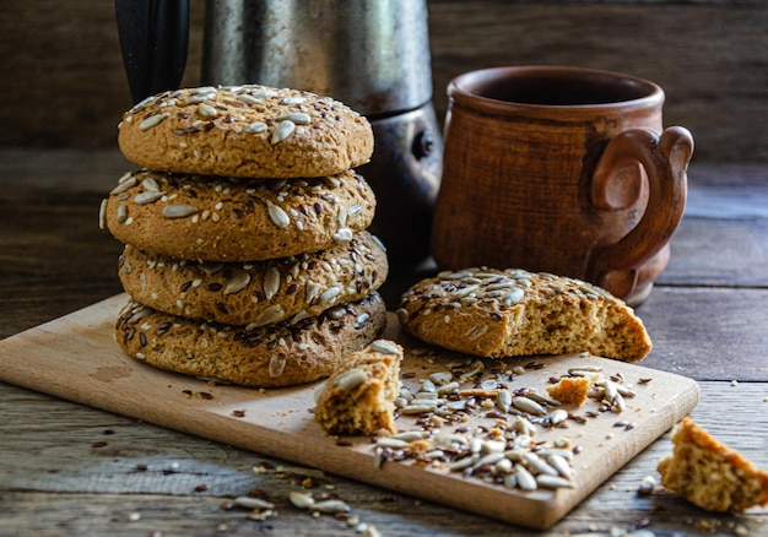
For this image, determine the depth of the surface at <715, 32>. (Unit: inches)

Roughly 29.5 inches.

For this image, determine the depth of the brown clay mug. (Unit: inches)

Looks like 21.6 inches.

Of the mug handle at <628, 190> and the stack of oatmeal cookie, which has the smaller depth?

The stack of oatmeal cookie, I think.

Where along the depth axis is the ceramic cup rim, counting from the camera? (Unit: inches)

The ceramic cup rim sits about 23.5 inches away.

Let me know the depth of the surface at <621, 177>. (Unit: inches)

21.8 inches or so.

Range to the surface at <79, 128>? (Unit: inches)

Close to 30.3 inches.

Estimate how far from the lens the surface at <288, 44> is. (Unit: inches)

About 22.1 inches.

Estimate the true distance between the surface at <288, 44> and the stack of oatmeal cookie at <245, 234>. (Unit: inches)

Just about 4.6 inches.

